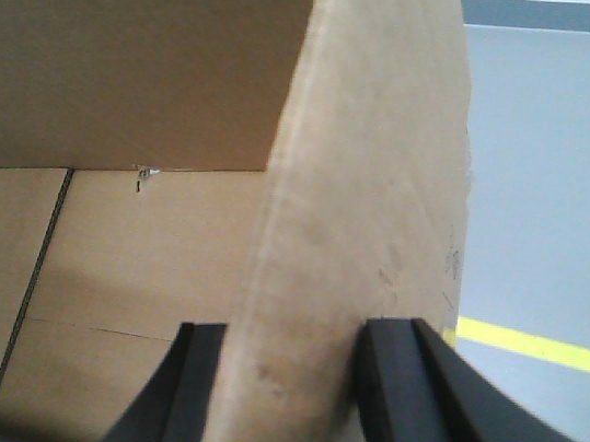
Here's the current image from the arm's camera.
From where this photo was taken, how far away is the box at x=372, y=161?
112 millimeters

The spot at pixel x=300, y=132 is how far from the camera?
88 millimeters

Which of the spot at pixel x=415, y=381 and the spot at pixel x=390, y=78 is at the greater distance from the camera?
The spot at pixel x=390, y=78

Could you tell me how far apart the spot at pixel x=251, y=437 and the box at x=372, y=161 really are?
59 millimeters

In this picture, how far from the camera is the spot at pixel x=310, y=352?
88 millimeters

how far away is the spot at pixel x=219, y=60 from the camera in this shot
240 millimeters

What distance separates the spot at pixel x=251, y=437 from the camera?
78 millimeters

